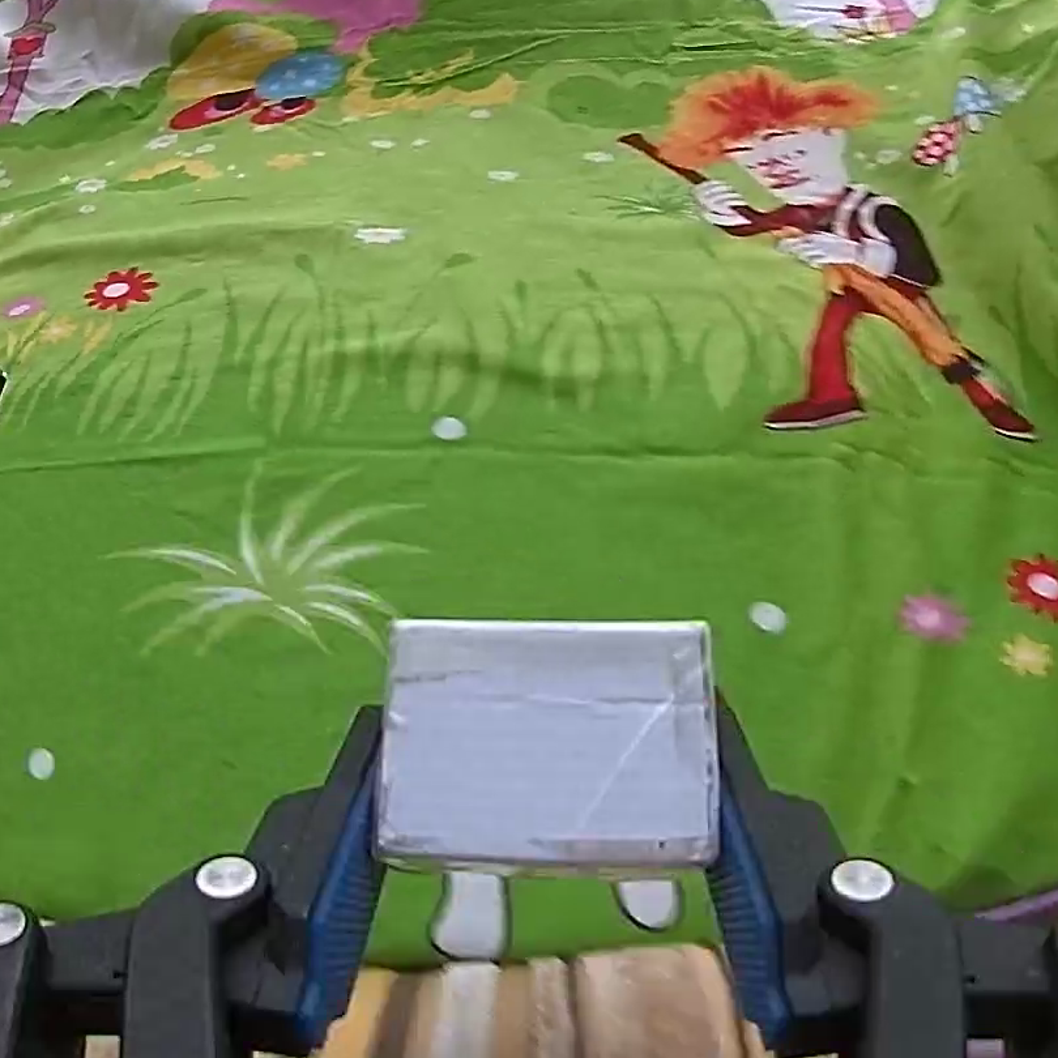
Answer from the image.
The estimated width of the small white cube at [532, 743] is 42 mm.
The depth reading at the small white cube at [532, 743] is 99 mm.
